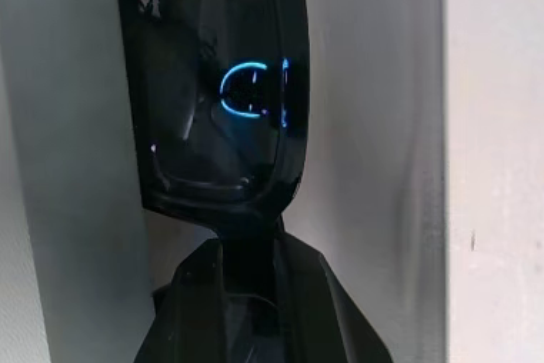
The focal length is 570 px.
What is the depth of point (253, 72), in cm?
12.0
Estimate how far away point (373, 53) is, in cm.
17.0
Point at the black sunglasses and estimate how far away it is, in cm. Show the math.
Pixel: (219, 70)
Opposite edges: (128, 75), (309, 53)
Apparent span = sqrt((309 - 128)^2 + (75 - 53)^2) = 182 px
Real span ≈ 4.0 cm
Depth = focal length * real span / apparent span = 570 * 4.0 / 182 = 12.5 cm
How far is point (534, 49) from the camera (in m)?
0.213
